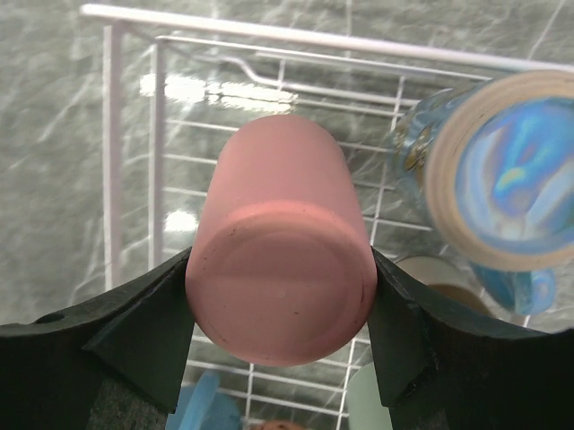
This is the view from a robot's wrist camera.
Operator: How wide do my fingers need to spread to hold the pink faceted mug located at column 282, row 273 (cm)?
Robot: about 5.9 centimetres
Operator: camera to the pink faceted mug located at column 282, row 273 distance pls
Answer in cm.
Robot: about 11.1 centimetres
